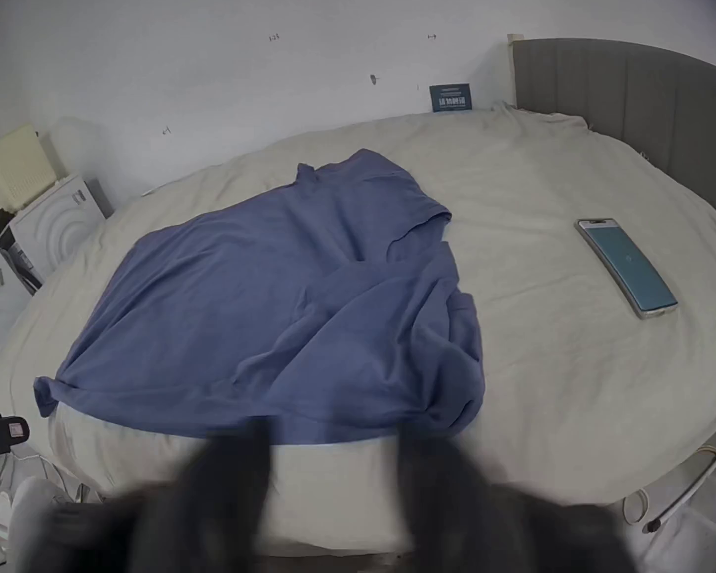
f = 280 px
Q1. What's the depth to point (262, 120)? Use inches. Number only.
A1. 41.1

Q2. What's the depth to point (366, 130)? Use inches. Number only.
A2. 33.1

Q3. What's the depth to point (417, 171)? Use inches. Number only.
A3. 18.9

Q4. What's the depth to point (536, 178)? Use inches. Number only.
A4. 15.6

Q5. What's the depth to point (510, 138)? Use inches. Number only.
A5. 21.0

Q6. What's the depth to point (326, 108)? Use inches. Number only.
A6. 40.4

